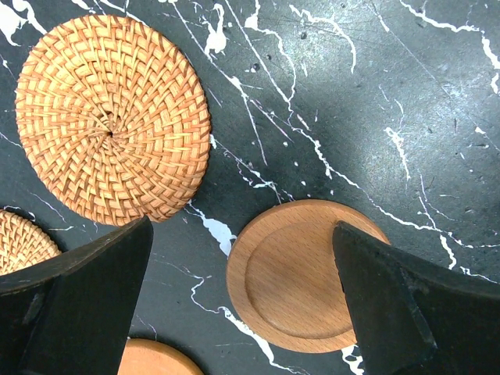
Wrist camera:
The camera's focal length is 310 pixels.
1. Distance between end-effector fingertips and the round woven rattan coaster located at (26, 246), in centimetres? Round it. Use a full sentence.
Measured from the fingertips, the round woven rattan coaster located at (26, 246) is 14 centimetres away.
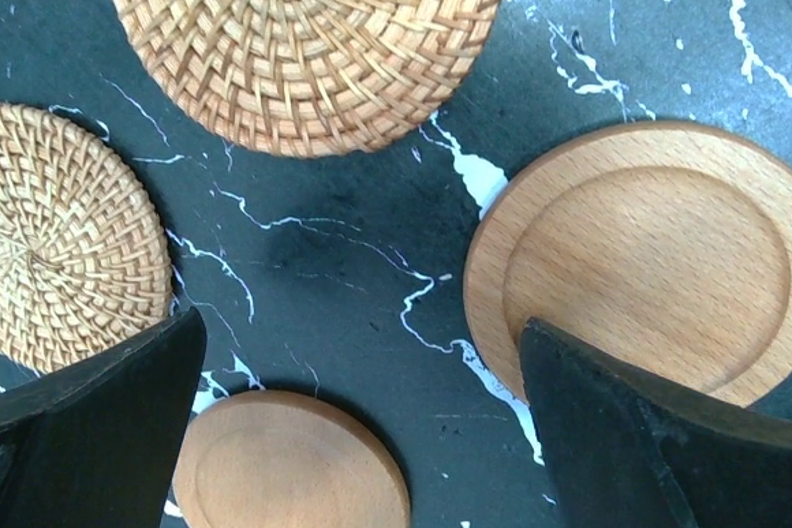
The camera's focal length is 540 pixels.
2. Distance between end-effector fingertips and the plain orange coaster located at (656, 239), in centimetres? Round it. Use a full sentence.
Measured from the fingertips, the plain orange coaster located at (656, 239) is 8 centimetres away.
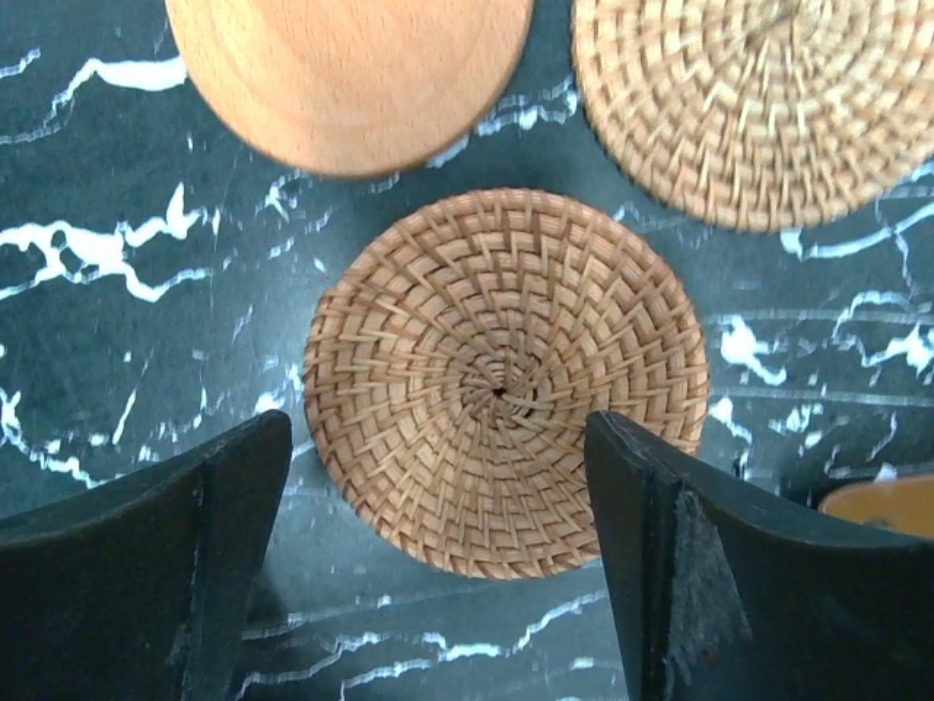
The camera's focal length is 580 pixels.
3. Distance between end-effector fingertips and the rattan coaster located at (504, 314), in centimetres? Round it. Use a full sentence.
Measured from the fingertips, the rattan coaster located at (504, 314) is 3 centimetres away.
